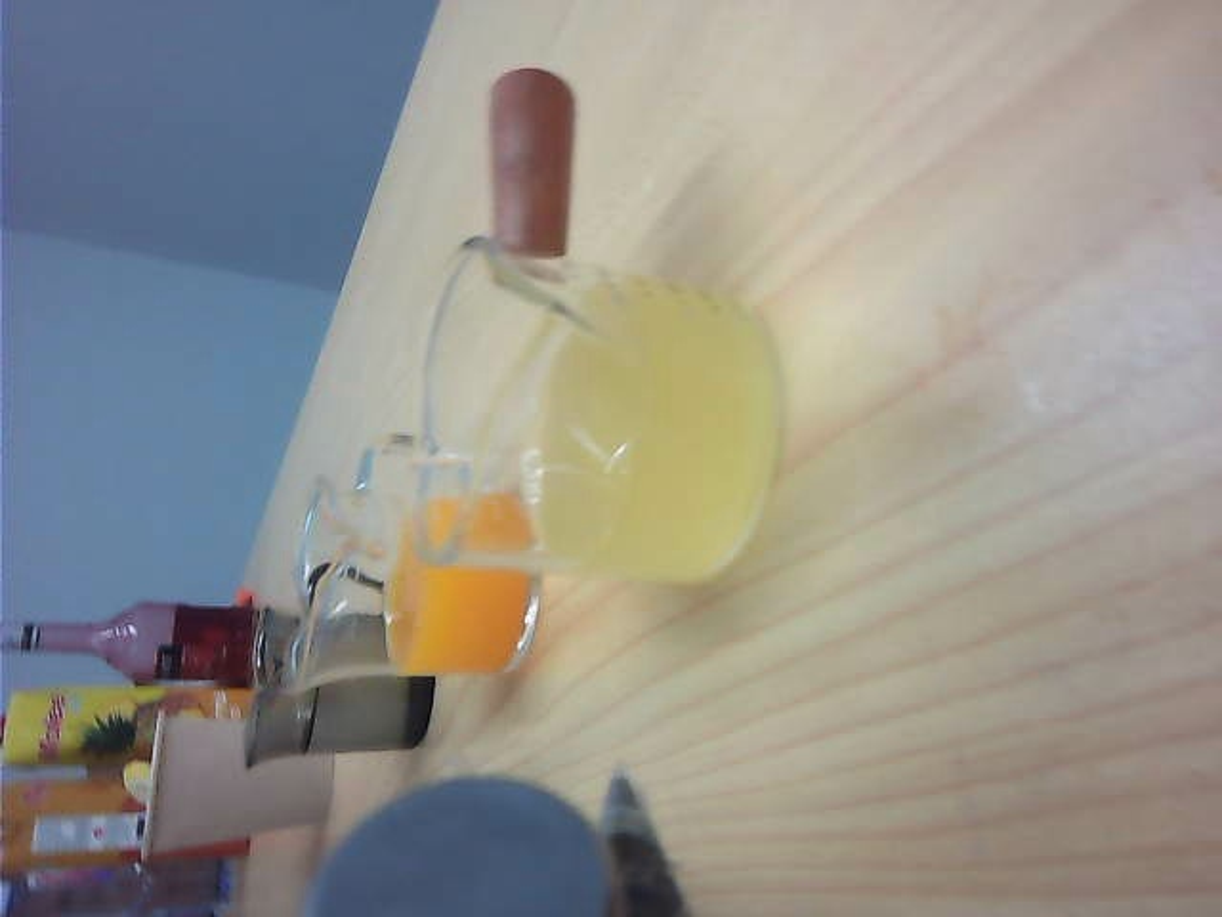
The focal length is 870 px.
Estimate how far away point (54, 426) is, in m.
1.814
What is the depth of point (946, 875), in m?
0.113
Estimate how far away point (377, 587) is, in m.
0.266
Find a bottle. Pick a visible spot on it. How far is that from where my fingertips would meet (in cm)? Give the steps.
Where the fingertips would meet: at (540, 794), depth ≈ 9.6 cm
Bottle: at (159, 640), depth ≈ 98.7 cm
Ahead = object depth - fingertip depth = 98.7 - 9.6 = 89.1 cm
Right of the fingertips ≈ -51.4 cm
Down from the fingertips ≈ 17.2 cm
Distance = √(ahead² + right² + down²) = √(89.1² + (-51.4)² + 17.2²) = 104.3 cm
